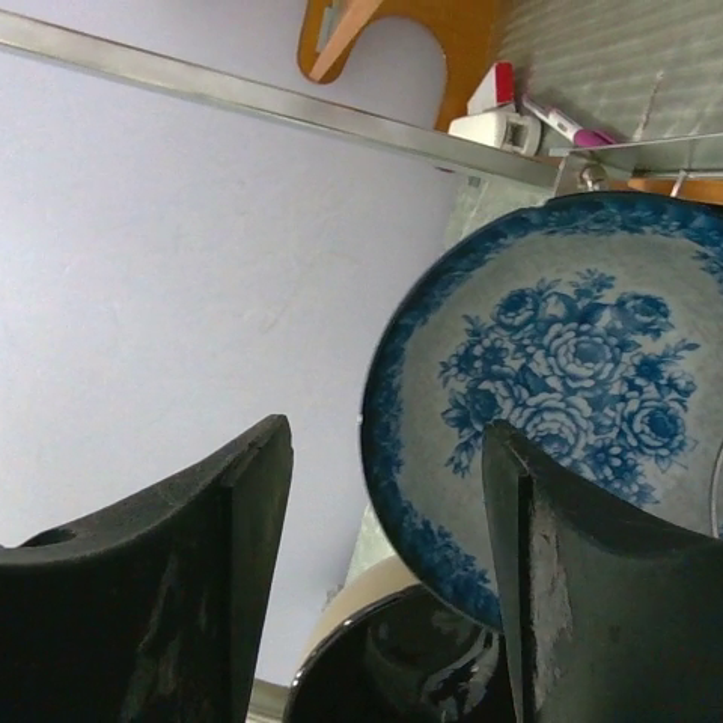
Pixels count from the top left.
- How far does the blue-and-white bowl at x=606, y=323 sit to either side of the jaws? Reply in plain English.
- The TCP must translate sideways to align with the blue-and-white bowl, by 56 mm to the right.
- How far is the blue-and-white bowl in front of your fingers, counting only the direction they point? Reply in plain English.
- In the gripper's forward direction, the gap from the tips to the blue-and-white bowl measures 26 mm.
